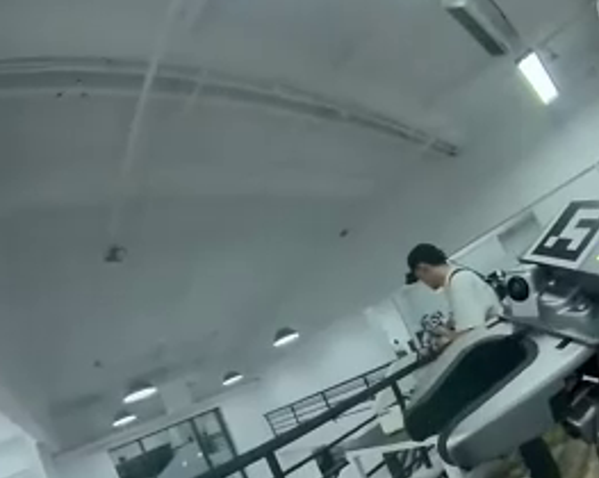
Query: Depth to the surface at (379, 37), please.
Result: Around 2.81 m
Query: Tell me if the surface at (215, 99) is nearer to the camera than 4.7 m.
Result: Yep
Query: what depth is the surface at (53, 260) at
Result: Around 2.97 m
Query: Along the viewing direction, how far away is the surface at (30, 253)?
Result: Around 2.74 m
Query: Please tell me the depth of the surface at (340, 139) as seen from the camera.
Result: Around 3.90 m
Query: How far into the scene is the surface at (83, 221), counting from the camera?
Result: Around 2.87 m
